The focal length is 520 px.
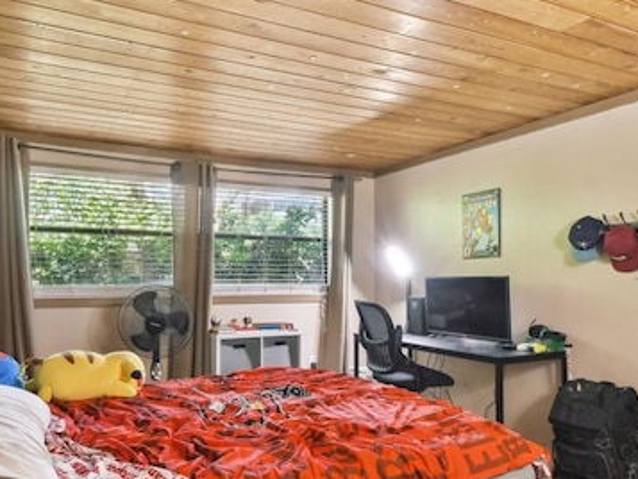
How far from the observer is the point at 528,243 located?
12.1ft

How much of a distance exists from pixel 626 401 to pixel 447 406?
131cm

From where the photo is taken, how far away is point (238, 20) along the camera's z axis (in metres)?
2.15

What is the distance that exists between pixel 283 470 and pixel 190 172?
314 cm

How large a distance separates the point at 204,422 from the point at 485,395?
2669mm

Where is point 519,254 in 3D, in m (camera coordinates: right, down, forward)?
(1.36, 0.12, 3.75)

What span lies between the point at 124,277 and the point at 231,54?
2.21m

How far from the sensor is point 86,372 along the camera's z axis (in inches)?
86.3

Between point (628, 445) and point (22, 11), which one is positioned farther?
point (628, 445)

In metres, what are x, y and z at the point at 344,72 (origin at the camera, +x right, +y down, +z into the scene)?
(0.11, -0.82, 2.72)

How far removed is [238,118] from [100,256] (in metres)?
1.56

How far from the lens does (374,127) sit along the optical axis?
3.72 metres

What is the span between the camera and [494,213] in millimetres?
3936

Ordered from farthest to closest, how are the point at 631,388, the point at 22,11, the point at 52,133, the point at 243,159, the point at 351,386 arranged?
the point at 243,159
the point at 52,133
the point at 631,388
the point at 351,386
the point at 22,11

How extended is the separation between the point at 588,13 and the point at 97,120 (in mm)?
2738

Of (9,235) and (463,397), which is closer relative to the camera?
(9,235)

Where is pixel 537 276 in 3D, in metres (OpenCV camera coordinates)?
(1.43, 0.26, 3.62)

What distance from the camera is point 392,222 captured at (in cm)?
489

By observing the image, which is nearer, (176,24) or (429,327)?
(176,24)

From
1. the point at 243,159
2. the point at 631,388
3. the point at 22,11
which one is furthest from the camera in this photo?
the point at 243,159

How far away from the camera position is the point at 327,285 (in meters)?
4.84

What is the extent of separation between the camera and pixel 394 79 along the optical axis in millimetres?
2851

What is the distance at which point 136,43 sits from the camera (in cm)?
230
